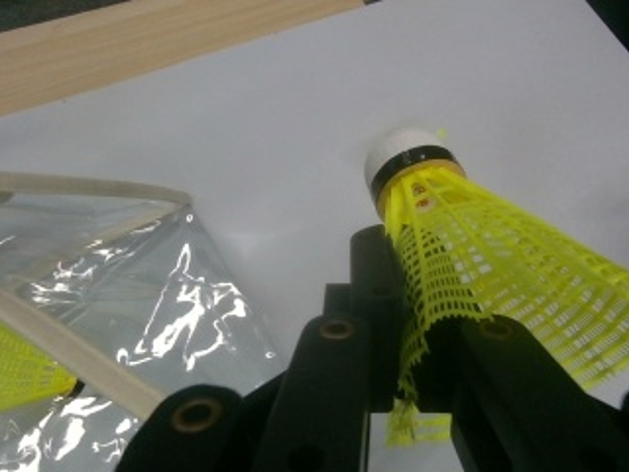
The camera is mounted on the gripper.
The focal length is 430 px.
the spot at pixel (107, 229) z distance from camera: 33.7 cm
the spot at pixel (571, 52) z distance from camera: 48.4 cm
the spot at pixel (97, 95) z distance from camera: 38.1 cm
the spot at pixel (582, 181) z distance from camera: 42.7 cm
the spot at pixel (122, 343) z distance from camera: 31.7 cm
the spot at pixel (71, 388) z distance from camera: 28.1 cm
